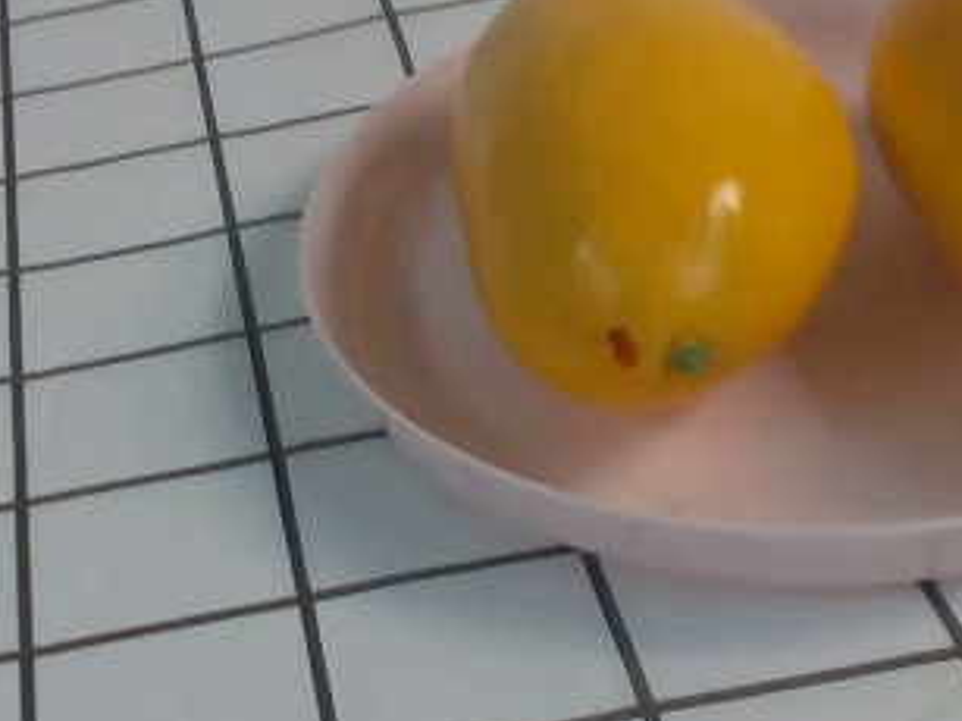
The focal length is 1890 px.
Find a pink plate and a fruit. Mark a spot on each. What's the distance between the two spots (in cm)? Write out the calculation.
Pink plate: pixel (891, 449), depth ≈ 32.8 cm
Fruit: pixel (650, 148), depth ≈ 30.5 cm
Difference in the image plane ≈ 6.6 cm
Depth difference = 32.8 − 30.5 = 2.3 cm
Straight-line distance = √(difference in the image plane² + depth difference²) = √(6.6² + 2.3²) = 7.0 cm
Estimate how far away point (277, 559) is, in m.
0.342
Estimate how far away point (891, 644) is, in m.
0.297
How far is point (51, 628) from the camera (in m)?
0.341
